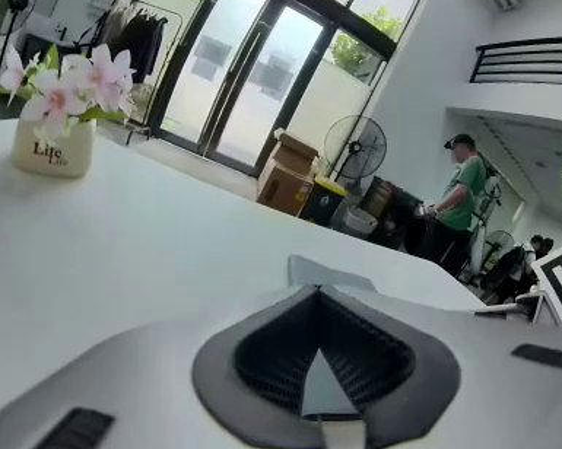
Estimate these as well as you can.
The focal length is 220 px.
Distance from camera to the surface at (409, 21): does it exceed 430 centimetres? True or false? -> False.
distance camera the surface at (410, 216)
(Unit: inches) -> 95
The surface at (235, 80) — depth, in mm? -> 2366
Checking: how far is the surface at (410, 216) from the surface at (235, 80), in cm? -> 277
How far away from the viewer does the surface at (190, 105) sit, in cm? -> 247
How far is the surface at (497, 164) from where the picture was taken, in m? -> 2.99
